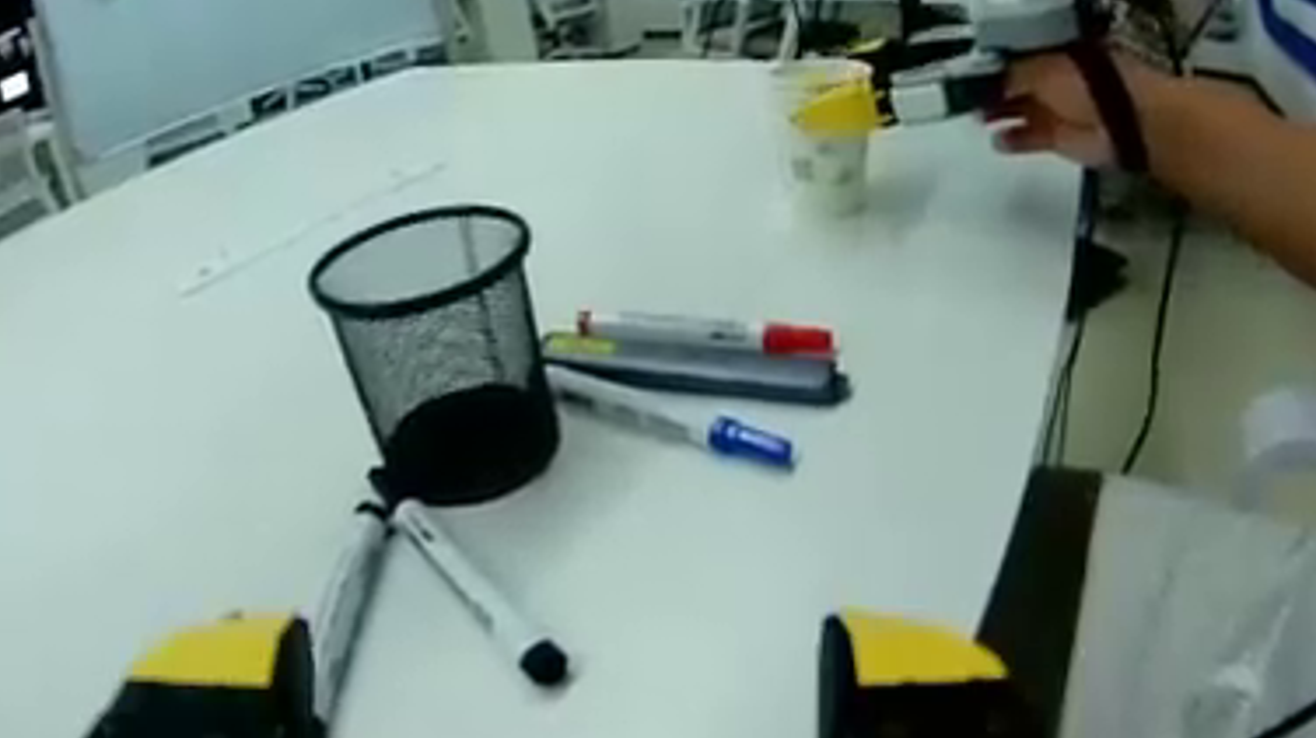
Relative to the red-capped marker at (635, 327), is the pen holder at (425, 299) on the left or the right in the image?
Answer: left
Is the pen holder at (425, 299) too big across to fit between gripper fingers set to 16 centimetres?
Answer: no
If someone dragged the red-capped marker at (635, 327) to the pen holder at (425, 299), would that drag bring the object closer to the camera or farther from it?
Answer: closer
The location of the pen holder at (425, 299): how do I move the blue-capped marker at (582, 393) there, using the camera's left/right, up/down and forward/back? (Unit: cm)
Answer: left by 6, then up by 5, then back by 9
